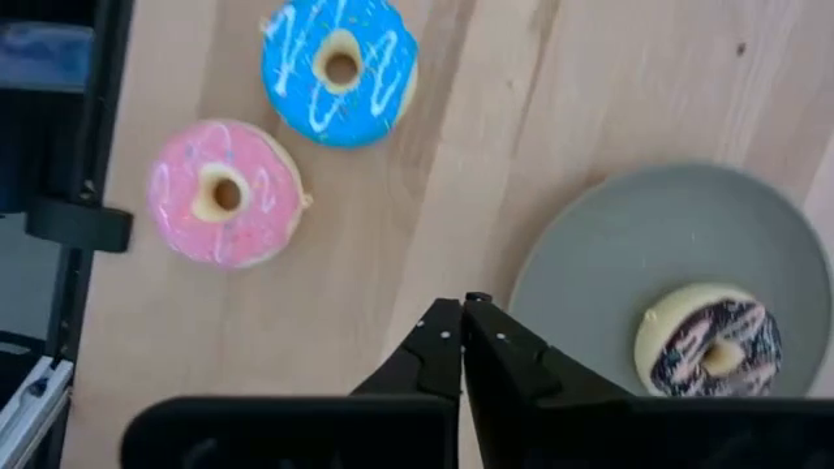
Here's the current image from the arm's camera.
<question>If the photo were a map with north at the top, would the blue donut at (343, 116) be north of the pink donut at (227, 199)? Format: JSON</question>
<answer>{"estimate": "yes"}</answer>
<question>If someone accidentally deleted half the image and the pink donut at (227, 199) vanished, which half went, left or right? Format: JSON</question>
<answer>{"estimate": "left"}</answer>
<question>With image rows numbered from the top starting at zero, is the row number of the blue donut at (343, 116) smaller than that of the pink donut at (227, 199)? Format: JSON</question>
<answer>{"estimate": "yes"}</answer>
